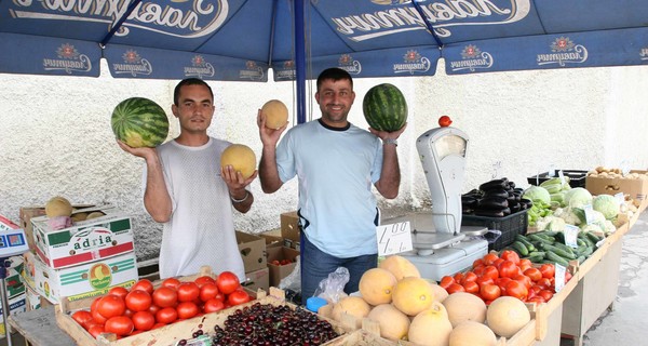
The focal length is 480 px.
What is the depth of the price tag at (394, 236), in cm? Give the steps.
Endpoints: (376, 241), (412, 235)
Physical span ≈ 17.9 cm
Span in the image = √((412 − 376)² + (241 − 235)²) = 36 px
Distance = focal length × physical span / span in the image = 480 × 17.9 / 36 = 238.7 cm
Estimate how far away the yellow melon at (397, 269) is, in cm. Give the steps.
Endpoints: (388, 256), (419, 277)
Physical span ≈ 17.1 cm
Span in the image = √((419 − 388)² + (277 − 256)²) = 37 px
Distance = focal length × physical span / span in the image = 480 × 17.1 / 37 = 221.8 cm
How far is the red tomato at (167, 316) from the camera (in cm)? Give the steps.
Endpoints: (155, 316), (177, 316)
Physical span ≈ 9.7 cm
Span in the image = 177 − 155 = 22 px
Distance = focal length × physical span / span in the image = 480 × 9.7 / 22 = 211.6 cm
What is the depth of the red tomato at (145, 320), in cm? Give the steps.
Endpoints: (131, 320), (155, 320)
Physical span ≈ 9.9 cm
Span in the image = 155 − 131 = 24 px
Distance = focal length × physical span / span in the image = 480 × 9.9 / 24 = 198.0 cm
